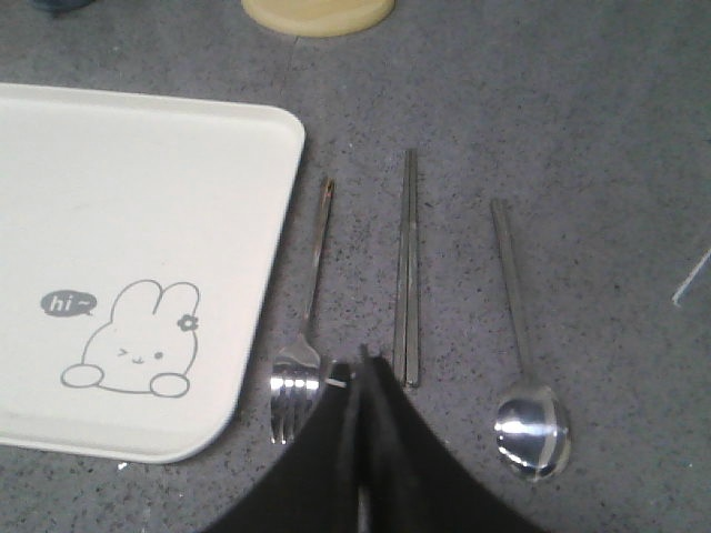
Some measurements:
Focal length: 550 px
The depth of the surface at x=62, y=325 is 0.308 m.
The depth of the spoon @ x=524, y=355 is 0.297 m.
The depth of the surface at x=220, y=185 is 0.377 m.
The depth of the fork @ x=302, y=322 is 0.310 m.
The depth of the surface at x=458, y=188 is 0.378 m.
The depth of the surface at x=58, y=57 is 0.471 m.
